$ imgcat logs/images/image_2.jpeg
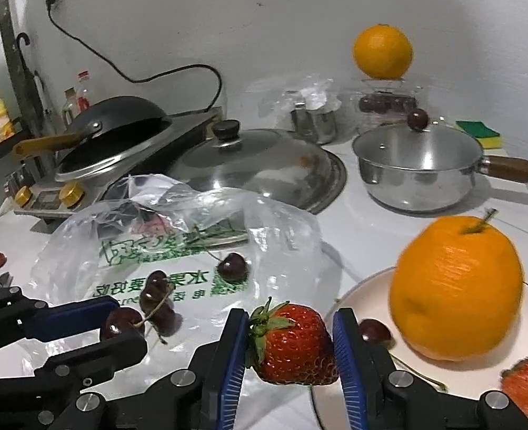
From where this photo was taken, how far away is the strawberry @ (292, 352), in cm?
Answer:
10.3
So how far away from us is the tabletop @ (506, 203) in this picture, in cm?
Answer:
33.0
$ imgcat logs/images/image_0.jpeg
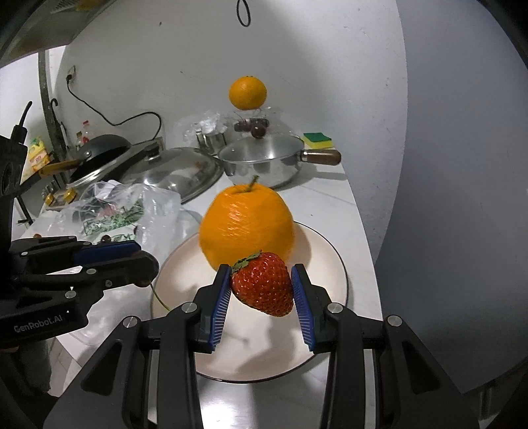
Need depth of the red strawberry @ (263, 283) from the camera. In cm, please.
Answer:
10.3
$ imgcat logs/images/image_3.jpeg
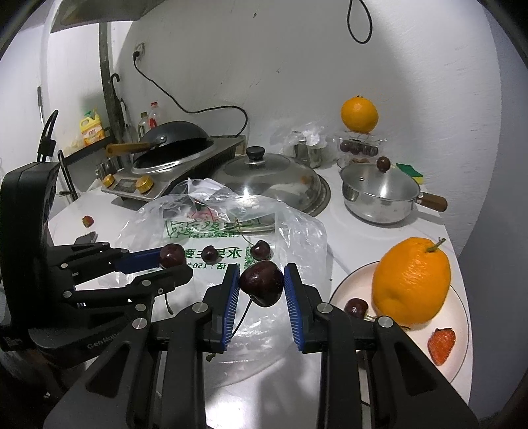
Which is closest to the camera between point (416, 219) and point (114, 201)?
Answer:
point (416, 219)
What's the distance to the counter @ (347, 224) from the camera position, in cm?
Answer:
34.7
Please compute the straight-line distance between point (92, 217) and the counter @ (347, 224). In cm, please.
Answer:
67.8
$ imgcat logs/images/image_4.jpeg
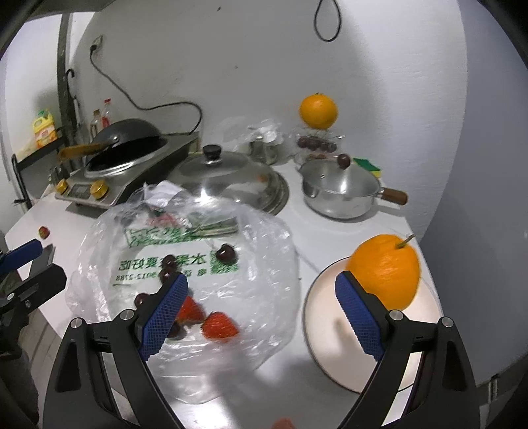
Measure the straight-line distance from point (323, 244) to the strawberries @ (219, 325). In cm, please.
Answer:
20.9
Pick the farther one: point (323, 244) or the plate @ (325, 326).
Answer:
point (323, 244)
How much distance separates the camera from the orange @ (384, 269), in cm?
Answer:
16.4
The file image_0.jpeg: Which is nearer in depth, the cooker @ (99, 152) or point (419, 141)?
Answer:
point (419, 141)
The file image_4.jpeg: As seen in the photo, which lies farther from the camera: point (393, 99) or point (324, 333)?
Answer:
point (393, 99)
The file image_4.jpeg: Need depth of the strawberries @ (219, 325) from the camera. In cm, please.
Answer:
18.2
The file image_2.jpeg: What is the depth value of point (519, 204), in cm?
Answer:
32.3
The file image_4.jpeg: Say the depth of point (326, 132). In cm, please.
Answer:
46.5
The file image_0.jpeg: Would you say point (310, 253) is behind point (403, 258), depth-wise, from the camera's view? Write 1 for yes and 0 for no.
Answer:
0
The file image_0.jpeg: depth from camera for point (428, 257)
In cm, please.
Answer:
28.7
